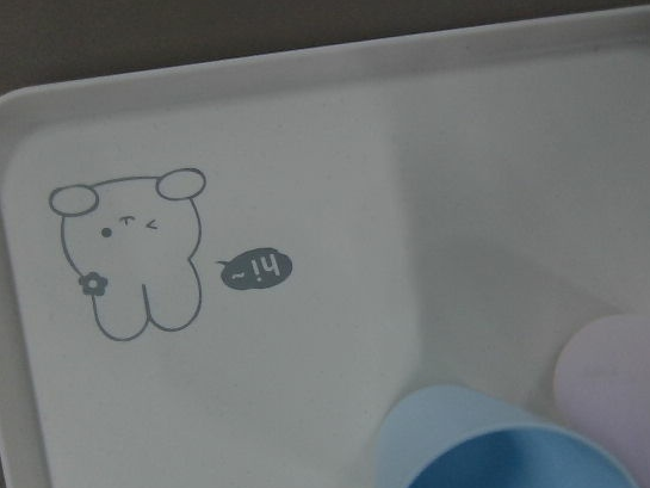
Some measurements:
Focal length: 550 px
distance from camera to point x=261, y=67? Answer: approximately 0.22 m
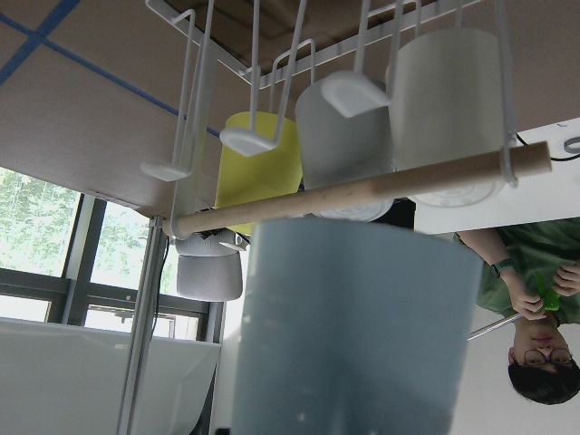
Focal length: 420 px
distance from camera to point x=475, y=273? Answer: approximately 0.13 m
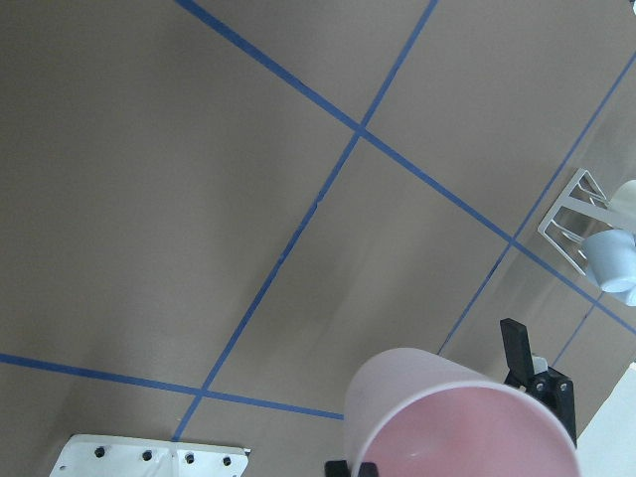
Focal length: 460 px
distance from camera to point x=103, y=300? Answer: approximately 0.49 m
